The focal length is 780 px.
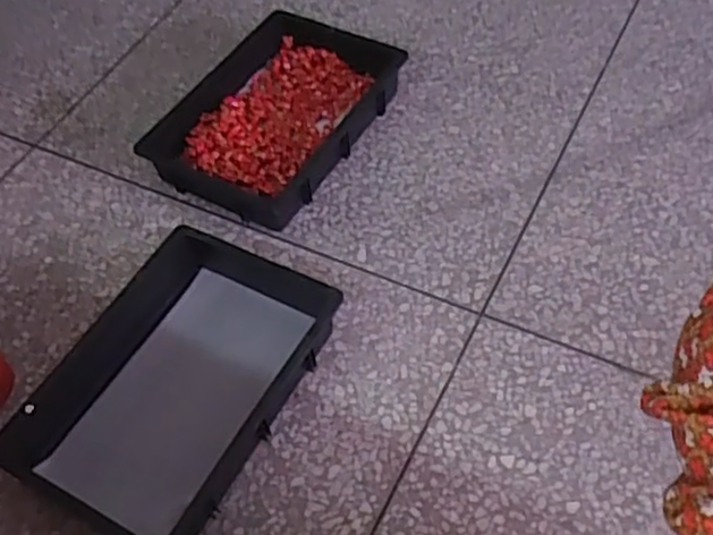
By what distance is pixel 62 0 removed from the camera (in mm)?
1707

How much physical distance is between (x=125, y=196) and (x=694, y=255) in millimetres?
948

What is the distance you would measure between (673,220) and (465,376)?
1.467 ft

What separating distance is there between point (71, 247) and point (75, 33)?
0.57 metres

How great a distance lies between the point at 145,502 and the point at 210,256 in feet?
1.25

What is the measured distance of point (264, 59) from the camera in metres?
1.49

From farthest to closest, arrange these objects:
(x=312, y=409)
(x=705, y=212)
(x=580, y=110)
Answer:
(x=580, y=110), (x=705, y=212), (x=312, y=409)

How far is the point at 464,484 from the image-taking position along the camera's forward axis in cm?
105.3

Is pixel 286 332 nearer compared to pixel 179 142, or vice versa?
pixel 286 332

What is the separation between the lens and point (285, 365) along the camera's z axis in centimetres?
118.9

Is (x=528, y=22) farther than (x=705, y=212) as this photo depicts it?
Yes

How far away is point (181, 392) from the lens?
1178 mm

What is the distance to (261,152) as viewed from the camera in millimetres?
1363

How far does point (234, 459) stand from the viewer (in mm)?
1082

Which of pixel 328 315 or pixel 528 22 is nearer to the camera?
pixel 328 315

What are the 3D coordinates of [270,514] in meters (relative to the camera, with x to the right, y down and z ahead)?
(-0.117, 0.333, 1.044)

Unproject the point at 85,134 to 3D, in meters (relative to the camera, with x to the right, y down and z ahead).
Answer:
(-0.523, -0.257, 1.502)

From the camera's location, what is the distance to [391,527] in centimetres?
102.5

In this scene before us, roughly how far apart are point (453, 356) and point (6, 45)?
3.790 feet

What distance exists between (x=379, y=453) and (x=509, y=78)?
77.0cm

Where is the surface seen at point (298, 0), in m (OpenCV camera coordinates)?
(-0.123, -0.568, 1.662)

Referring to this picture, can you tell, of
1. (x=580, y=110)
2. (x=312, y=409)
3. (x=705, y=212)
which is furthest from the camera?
(x=580, y=110)

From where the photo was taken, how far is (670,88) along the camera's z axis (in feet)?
4.65
